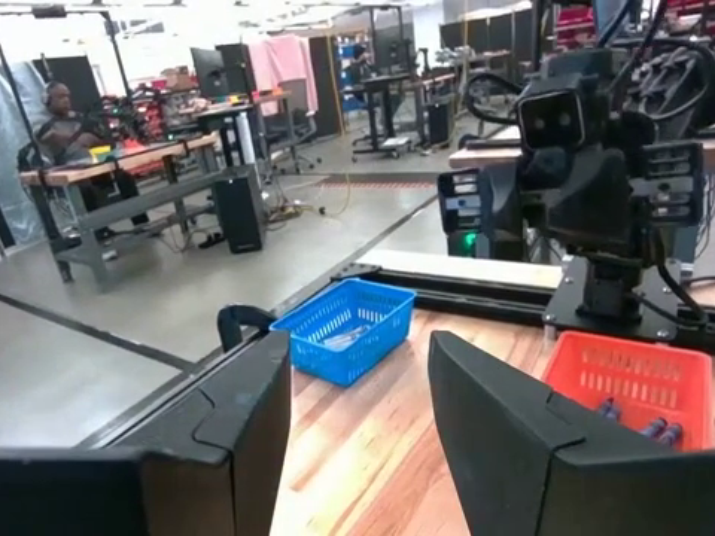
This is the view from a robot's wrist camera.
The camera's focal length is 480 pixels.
Work out how far the surface at (106, 73) is from the camera's viewpoint. In meters, please. Return JSON.
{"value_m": 4.11}
Which is further off, the surface at (139, 48) or the surface at (273, 75)? Return JSON.
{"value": "surface at (273, 75)"}
Distance of the surface at (338, 231) relative to the surface at (359, 451)? In meters, please. Return JSON.
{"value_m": 3.39}
Which is the more distant of the surface at (338, 231) and the surface at (359, 451)? Return JSON.
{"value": "surface at (338, 231)"}
Taking the surface at (395, 410) as the closer one, how much farther is the surface at (67, 422)? In meters, please. Return JSON.
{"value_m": 1.46}
